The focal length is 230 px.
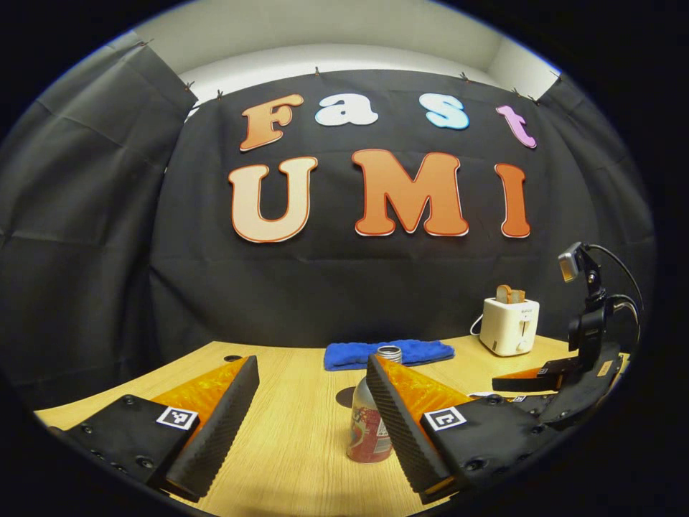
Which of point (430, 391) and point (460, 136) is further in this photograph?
point (460, 136)

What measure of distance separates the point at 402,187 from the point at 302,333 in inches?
23.76

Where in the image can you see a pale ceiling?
(338, 35)

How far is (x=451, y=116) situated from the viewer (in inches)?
27.90

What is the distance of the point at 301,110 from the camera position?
74.9cm

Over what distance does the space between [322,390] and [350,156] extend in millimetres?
761

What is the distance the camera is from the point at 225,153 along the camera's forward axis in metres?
0.74

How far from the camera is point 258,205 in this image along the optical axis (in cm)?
68.6

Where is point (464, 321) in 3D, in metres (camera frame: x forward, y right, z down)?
(0.722, 0.443, 0.249)

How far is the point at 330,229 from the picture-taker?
67.4 centimetres

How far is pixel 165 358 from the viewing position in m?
0.61

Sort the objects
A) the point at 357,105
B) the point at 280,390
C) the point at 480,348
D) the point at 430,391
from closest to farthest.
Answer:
the point at 430,391, the point at 280,390, the point at 480,348, the point at 357,105

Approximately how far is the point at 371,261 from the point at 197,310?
60.8cm

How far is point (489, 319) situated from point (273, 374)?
66.9 cm

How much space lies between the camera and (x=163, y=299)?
24.50 inches

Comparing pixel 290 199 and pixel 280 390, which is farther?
pixel 290 199

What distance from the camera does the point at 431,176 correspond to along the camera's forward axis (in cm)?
68.3

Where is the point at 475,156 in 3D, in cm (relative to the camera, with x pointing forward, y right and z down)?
(69.9, 52.3, -43.9)
